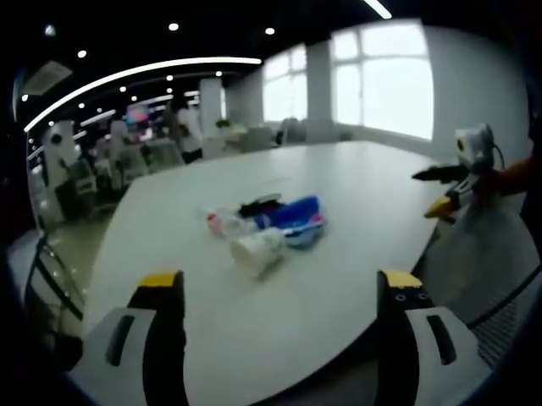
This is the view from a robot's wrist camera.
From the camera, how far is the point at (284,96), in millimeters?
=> 3636 mm, roughly.
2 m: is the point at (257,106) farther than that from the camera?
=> Yep.
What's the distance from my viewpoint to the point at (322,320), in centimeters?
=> The point at (322,320) sits about 20.9 cm away.
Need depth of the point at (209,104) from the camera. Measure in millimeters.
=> About 4752 mm.
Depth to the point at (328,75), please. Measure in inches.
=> The depth is 99.7 in.
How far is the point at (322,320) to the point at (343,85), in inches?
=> Close to 123.7 in.
